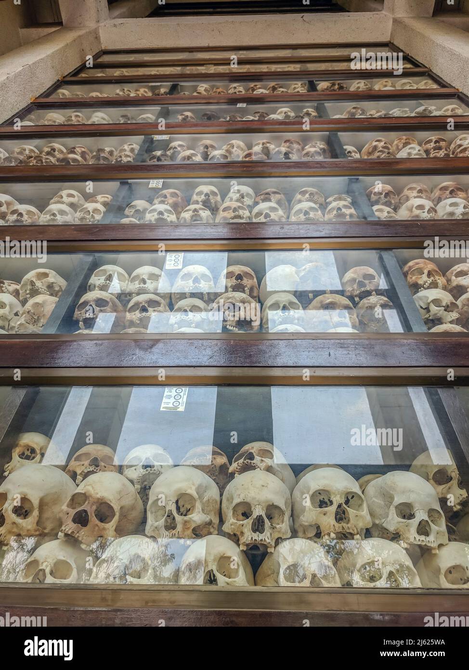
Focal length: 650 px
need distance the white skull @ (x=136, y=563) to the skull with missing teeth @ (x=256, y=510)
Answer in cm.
25.3 centimeters.
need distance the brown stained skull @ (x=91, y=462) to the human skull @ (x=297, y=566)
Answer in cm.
48.4 centimeters.
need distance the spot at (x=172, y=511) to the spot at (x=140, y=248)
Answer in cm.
81.6 centimeters.
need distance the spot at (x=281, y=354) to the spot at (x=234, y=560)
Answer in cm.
44.4 centimeters.
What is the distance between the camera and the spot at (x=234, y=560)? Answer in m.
1.249 meters.
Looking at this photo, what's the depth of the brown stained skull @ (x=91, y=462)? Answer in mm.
1395 millimeters.
